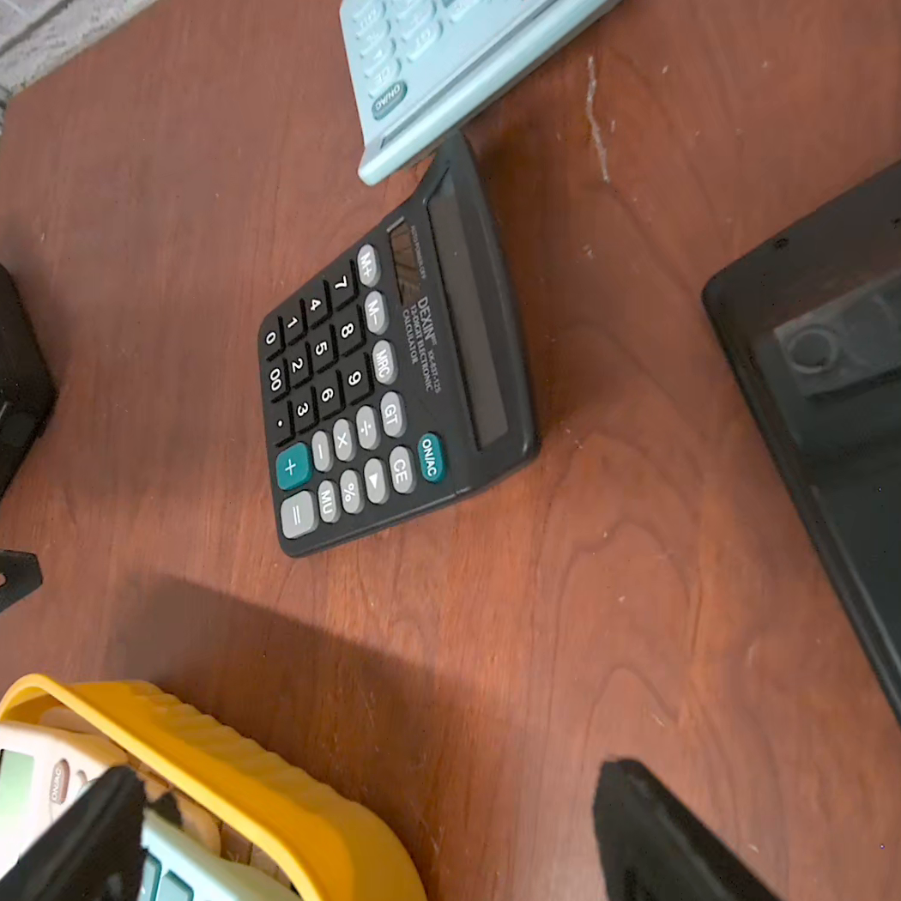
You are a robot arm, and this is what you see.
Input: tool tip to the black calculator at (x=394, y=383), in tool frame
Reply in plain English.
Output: 0.5 cm to the right, 1.4 cm up and 15.7 cm forward from the fingertips.
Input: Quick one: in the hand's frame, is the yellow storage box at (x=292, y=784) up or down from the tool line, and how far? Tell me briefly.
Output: You'd move 12.0 cm down.
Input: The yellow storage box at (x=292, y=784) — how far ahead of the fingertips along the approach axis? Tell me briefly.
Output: 9.1 cm ahead.
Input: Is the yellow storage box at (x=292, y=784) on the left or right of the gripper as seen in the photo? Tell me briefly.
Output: My answer: left.
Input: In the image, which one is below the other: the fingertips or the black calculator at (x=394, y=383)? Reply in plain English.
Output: The fingertips appear below the black calculator at (x=394, y=383) in the image.
